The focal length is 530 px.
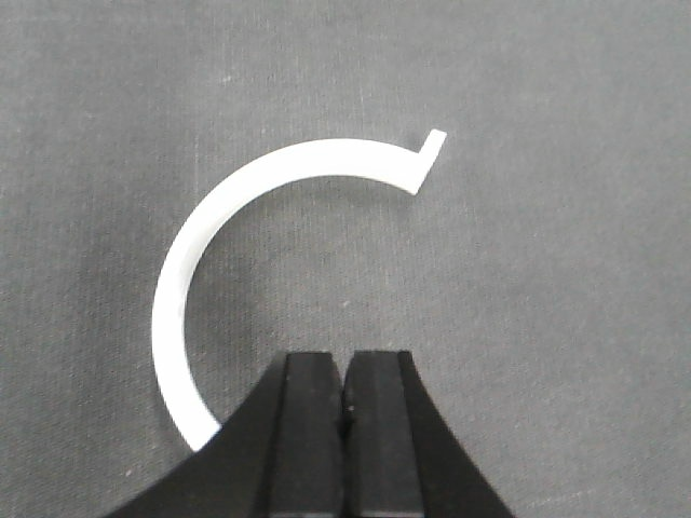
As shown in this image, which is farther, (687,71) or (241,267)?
(687,71)

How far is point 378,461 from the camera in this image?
0.246 ft

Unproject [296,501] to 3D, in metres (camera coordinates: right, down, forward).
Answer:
(-0.005, 0.034, 0.069)

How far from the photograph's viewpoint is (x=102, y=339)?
254 mm

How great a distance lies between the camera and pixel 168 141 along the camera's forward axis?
0.280 metres

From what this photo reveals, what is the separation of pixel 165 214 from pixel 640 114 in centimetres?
26.0

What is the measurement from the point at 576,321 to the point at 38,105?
0.964 ft

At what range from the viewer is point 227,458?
0.072 meters

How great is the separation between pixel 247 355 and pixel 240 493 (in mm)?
193

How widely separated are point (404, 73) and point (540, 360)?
16.4cm

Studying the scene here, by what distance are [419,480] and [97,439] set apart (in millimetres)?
215

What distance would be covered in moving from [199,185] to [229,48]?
0.079 metres

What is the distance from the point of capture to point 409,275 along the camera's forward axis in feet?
0.865

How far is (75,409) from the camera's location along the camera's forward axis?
24.5cm

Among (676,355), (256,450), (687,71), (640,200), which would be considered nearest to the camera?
(256,450)

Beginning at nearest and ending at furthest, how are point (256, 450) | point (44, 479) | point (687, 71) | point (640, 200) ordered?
point (256, 450) < point (44, 479) < point (640, 200) < point (687, 71)

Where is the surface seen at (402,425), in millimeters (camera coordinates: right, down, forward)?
(11, 30, 83)

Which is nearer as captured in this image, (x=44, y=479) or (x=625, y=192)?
(x=44, y=479)

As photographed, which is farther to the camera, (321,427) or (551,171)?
(551,171)

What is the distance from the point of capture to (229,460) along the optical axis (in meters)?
0.072

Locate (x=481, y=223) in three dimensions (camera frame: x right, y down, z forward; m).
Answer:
(0.075, -0.005, 0.273)

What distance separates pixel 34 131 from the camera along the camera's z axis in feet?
0.912

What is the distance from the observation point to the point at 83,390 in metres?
0.247
